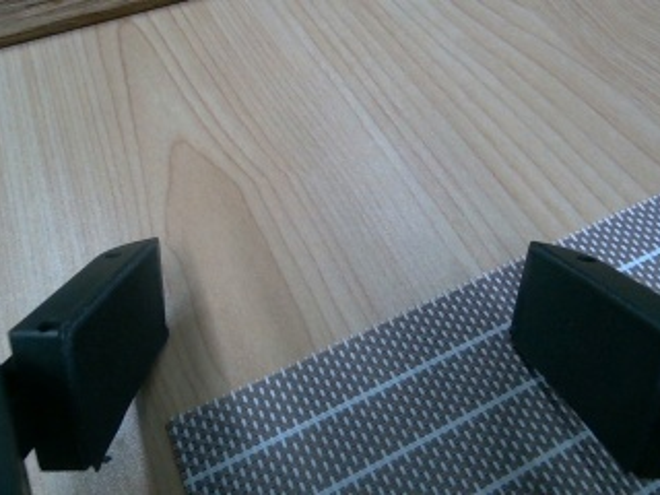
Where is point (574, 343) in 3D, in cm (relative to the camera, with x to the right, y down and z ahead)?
(4.0, 1.6, 7.7)

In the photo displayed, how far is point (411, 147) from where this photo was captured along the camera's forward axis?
0.13 meters

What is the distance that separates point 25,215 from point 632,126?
174 millimetres

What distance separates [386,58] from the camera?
0.483 feet

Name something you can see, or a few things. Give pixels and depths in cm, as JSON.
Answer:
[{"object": "striped grey placemat", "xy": [434, 411], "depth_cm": 9.6}]

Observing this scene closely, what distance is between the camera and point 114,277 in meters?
0.07

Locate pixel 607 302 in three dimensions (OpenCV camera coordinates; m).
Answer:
(0.042, 0.008, 0.071)

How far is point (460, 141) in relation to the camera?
0.435ft

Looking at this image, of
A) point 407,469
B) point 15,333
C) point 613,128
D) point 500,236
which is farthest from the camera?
point 613,128

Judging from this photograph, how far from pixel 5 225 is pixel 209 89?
70mm

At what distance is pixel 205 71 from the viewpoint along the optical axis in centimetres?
14.0

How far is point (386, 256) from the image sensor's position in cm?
11.3

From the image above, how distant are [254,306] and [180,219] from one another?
0.103 feet

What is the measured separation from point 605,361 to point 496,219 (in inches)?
2.16

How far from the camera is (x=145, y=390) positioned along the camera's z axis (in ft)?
0.31

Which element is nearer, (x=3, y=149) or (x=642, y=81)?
(x=3, y=149)

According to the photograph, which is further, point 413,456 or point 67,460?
point 413,456

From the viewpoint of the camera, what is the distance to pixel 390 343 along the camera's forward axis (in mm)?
102
